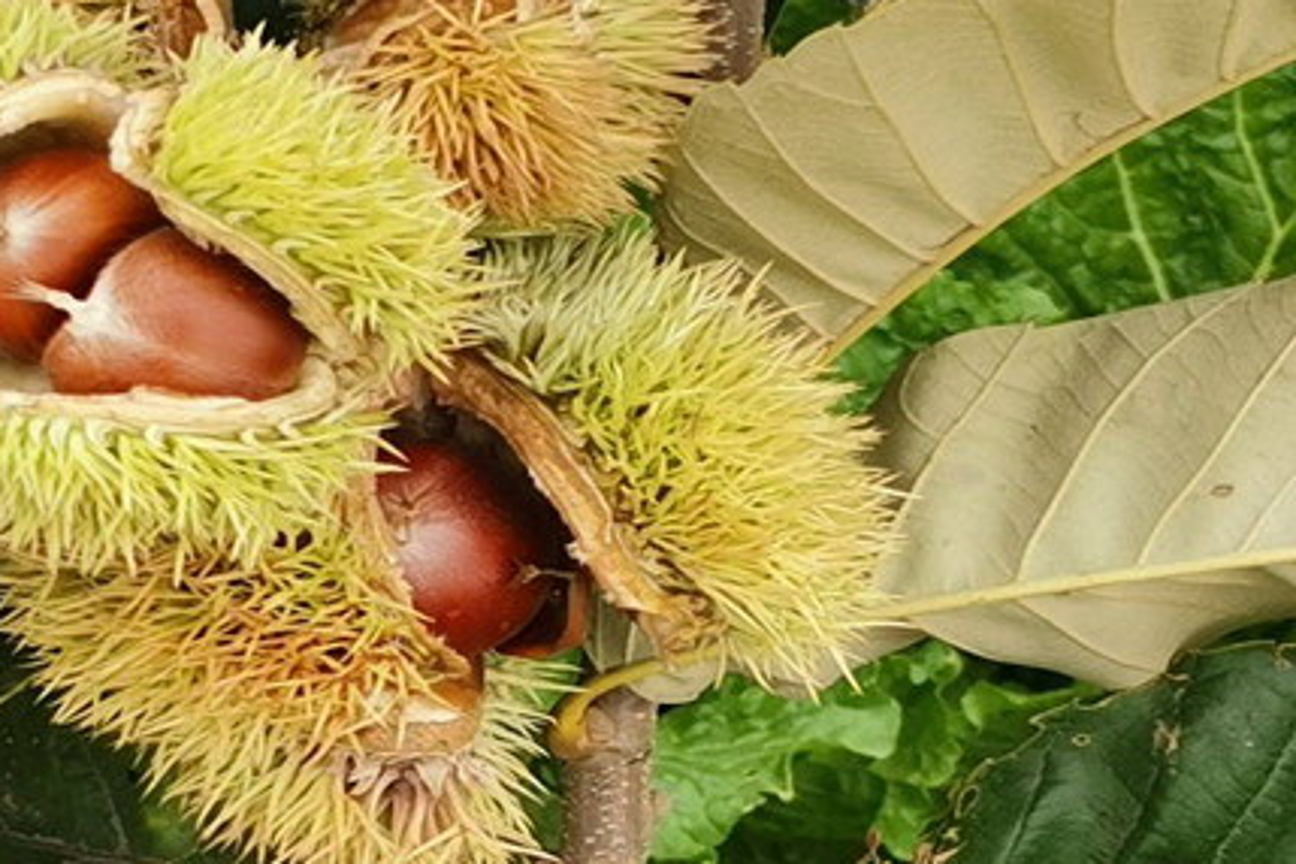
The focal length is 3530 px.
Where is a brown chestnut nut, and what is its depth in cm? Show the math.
Pixel: (176, 327)
Endpoints: (64, 324), (306, 330)
Size in the image = sqrt((306 - 64)^2 + (330 - 324)^2) = 242 px
True size: about 2.7 cm
Distance = focal length * true size / size in the image = 3530 * 2.7 / 242 = 39.4 cm
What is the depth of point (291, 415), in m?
0.39
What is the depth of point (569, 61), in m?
0.41
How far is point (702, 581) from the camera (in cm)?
41.6
